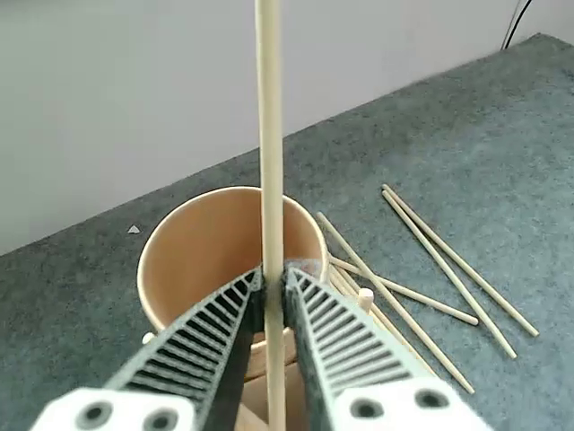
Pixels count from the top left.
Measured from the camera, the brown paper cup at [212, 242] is 213 millimeters away.
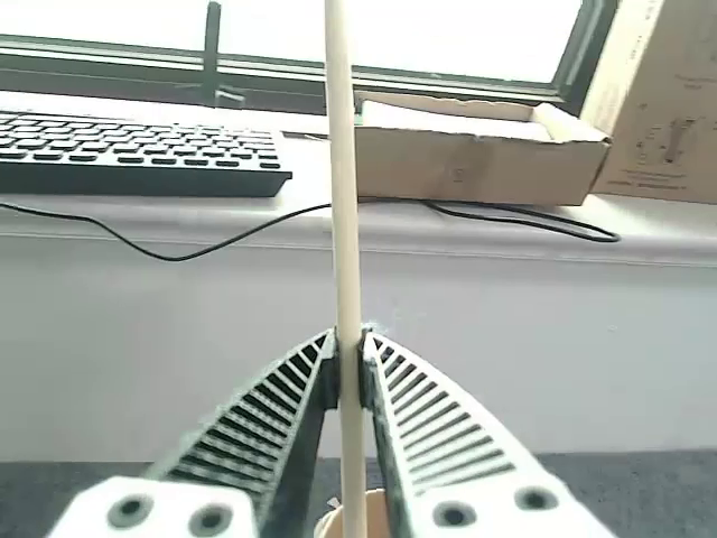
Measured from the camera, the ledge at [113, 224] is 312 millimeters away.
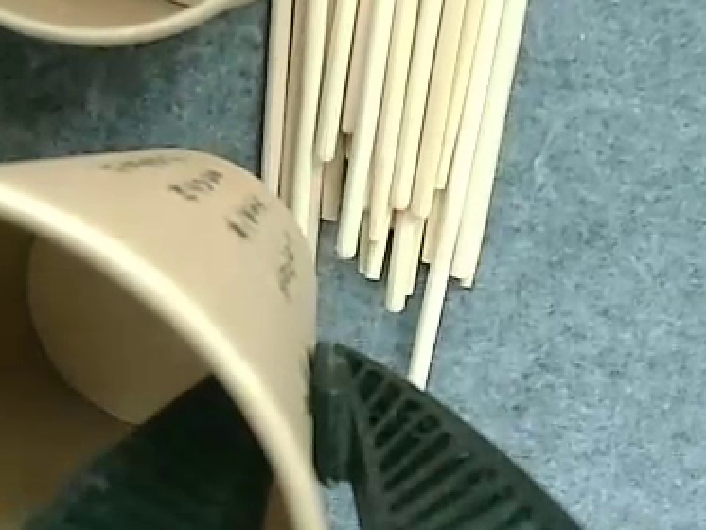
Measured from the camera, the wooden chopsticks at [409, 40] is 215 millimeters away.
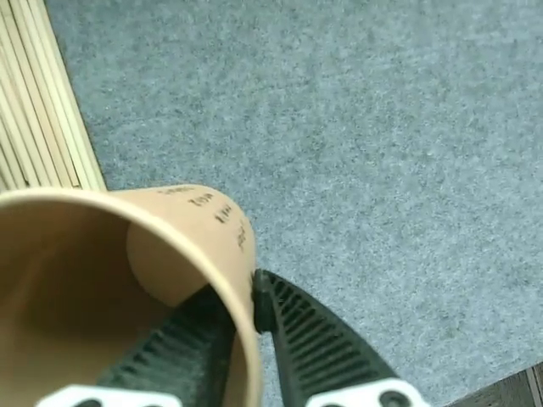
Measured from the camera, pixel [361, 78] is 294 millimeters away.
